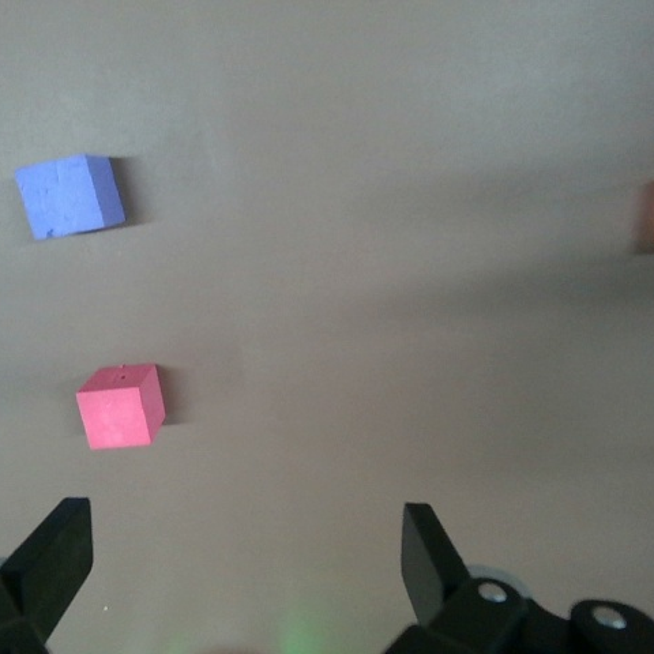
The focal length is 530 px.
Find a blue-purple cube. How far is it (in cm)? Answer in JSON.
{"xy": [68, 195], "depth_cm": 42.9}
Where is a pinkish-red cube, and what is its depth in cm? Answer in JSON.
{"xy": [121, 405], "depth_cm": 48.5}
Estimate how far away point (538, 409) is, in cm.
53.8
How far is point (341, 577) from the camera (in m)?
0.609
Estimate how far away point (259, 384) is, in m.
0.539
